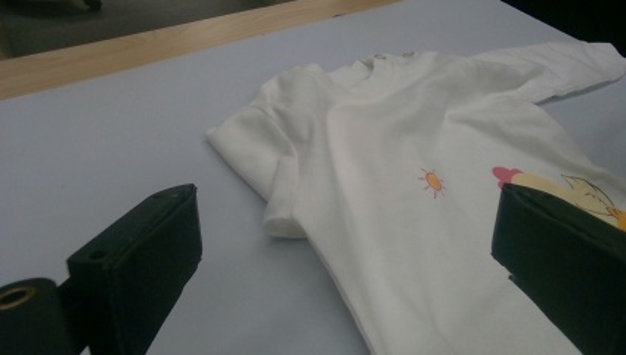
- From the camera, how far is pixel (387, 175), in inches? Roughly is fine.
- Pixel (387, 175) sits about 9 inches away.
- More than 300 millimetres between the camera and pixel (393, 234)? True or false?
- False
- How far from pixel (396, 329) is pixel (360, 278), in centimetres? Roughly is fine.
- I get 3 centimetres.
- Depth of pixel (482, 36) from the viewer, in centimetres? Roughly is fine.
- That's 42 centimetres.
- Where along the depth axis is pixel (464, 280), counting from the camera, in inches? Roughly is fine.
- About 8 inches.
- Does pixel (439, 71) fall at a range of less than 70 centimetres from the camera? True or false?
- True
